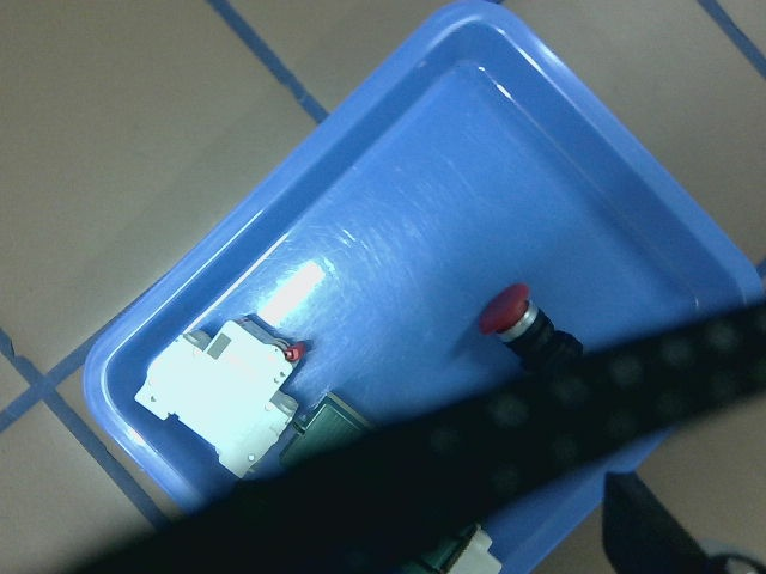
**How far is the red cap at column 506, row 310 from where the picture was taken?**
29.9 cm

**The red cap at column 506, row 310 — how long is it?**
3.6 cm

